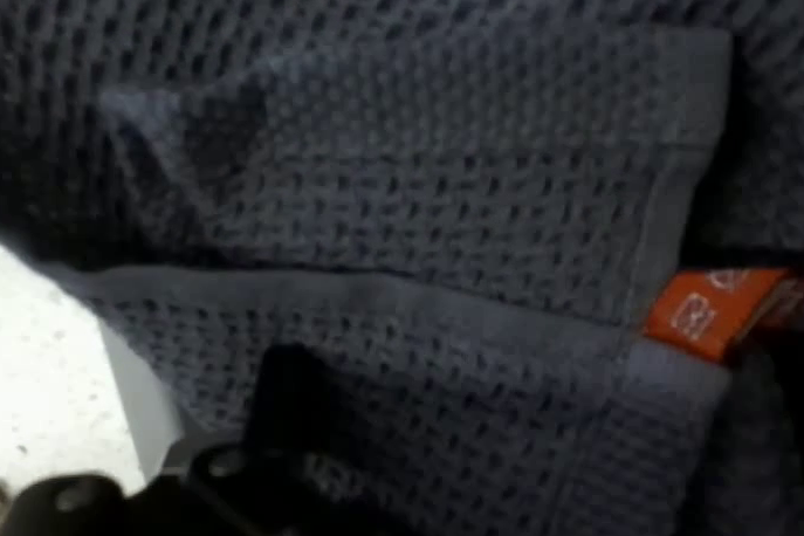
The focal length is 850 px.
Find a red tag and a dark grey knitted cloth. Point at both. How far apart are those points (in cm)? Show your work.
Red tag: at (719, 302), depth ~ 13.1 cm
Dark grey knitted cloth: at (349, 109), depth ~ 13.0 cm
Difference in the image plane ~ 6.4 cm
Depth difference = 13.1 - 13.0 = 0.1 cm
Total distance = sqrt(difference in the image plane**2 + depth difference**2) = sqrt(6.4**2 + 0.1**2) = 6.4 cm
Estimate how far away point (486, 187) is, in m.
0.132
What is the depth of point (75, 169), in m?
0.143
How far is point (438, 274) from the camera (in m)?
0.140
